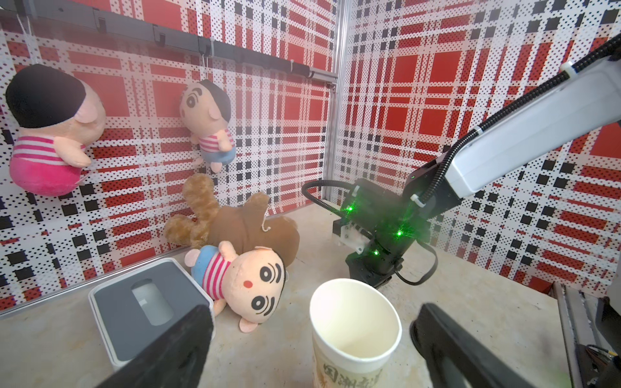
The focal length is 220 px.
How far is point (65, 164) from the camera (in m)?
0.335
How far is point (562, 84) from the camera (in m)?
0.231
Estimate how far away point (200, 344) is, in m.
0.089
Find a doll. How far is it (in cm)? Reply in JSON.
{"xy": [205, 101], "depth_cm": 44.8}
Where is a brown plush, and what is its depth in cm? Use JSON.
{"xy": [236, 225], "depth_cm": 45.8}
